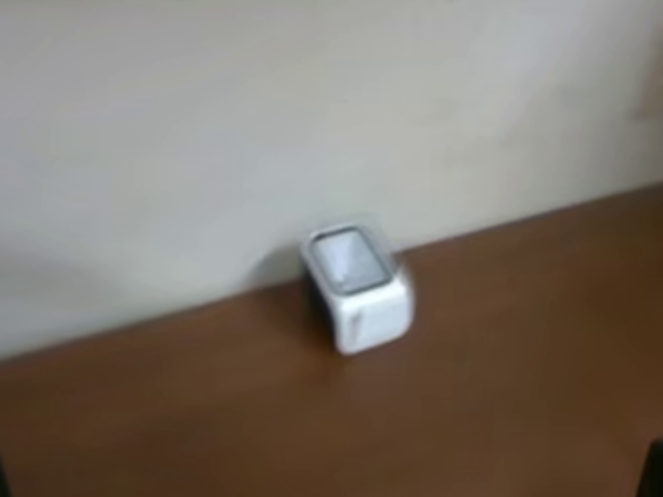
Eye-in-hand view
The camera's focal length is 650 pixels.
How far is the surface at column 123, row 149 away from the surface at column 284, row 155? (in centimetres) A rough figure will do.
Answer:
Roughly 17 centimetres.
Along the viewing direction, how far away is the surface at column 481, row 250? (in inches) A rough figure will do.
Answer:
Roughly 34 inches.
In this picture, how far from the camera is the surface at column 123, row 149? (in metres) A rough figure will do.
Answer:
Roughly 0.61 metres.
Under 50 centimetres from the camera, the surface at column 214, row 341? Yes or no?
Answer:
No.
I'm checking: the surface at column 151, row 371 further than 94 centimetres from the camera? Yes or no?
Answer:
No.
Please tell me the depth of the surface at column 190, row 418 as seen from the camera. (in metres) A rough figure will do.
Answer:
Roughly 0.61 metres.
